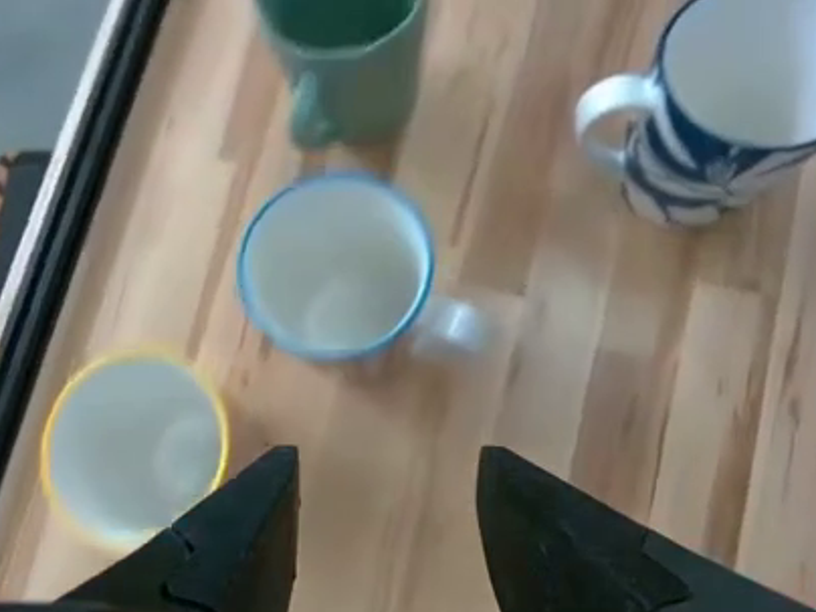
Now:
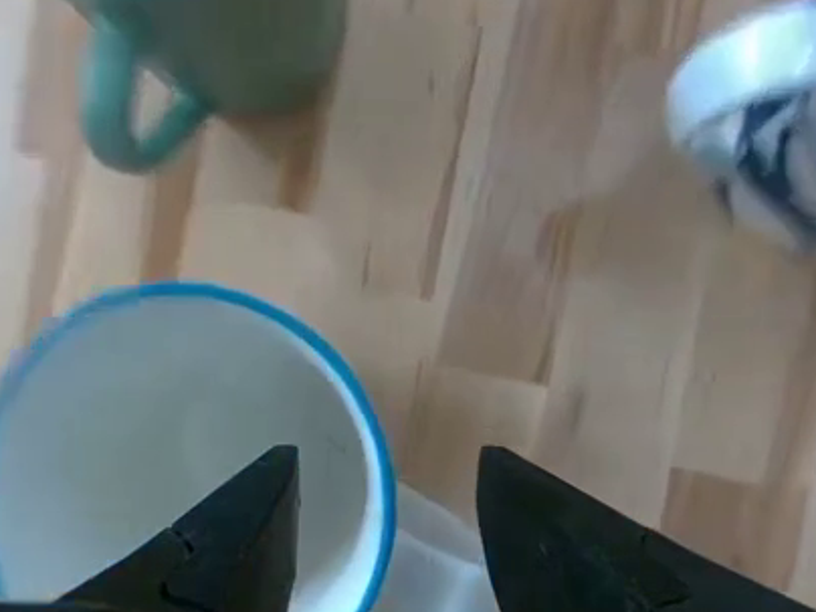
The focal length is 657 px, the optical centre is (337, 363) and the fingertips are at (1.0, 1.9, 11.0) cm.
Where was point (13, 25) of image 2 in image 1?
[224, 90]
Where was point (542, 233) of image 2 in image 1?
[521, 211]
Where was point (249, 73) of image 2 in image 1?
[363, 114]
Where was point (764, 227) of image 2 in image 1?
[649, 214]
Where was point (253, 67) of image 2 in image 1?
[369, 110]
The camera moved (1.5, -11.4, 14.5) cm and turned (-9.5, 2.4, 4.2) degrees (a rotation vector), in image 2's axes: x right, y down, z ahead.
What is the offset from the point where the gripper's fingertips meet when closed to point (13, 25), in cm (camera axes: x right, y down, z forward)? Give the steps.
Match in image 1: (224, 90)
Lens distortion: small
With the camera's turn undone = (224, 90) rotated by (9.5, -2.4, -4.2) degrees = (158, -40)
Shift in x = 158 - 13 = 145 px
Pixels from centre = 158 - 337 = -179 px
Depth = (focal length · move right - pixels from centre · move ahead) / shift = (657 · 1.5 - (-179) · 14.5) / 145 = (985.5 - (-2595.5)) / 145 = 3581 / 145 = 24.7 cm
Right of the camera ≈ -12.3 cm
Down from the camera ≈ -12.9 cm
From the fingertips = (right, down, depth) - fingertips = (-12.3, -12.9, 24.7) - (1.0, 1.9, 11.0) = (-13.3, -14.8, 13.7) cm
Is that point where the fingertips would close? no
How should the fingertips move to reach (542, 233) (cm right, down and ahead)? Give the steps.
Match in image 1: (521, 211)
Lens distortion: small
With the camera's turn undone = (521, 211) rotated by (9.5, -2.4, -4.2) degrees = (485, 80)
Shift in y = 80 - 233 = -153 px
Pixels from centre = 80 - 363 = -283 px
Depth = (focal length · move down - pixels from centre · move ahead) / shift = (657 · (-11.4) - (-283) · 14.5) / (-153) = (-7489.8 - (-4103.5)) / (-153) = -3386.3 / (-153) = 22.1 cm
Right of the camera = (x - centre x) · depth / focal length = (542 - 337) · 22.1 / 657 = 6.9 cm
Down from the camera = (y - centre y) · depth / focal length = (233 - 363) · 22.1 / 657 = -4.4 cm
From the fingertips = (right, down, depth) - fingertips = (6.9, -4.4, 22.1) - (1.0, 1.9, 11.0) = (5.9, -6.3, 11.1) cm
Is that point where the fingertips would close? no
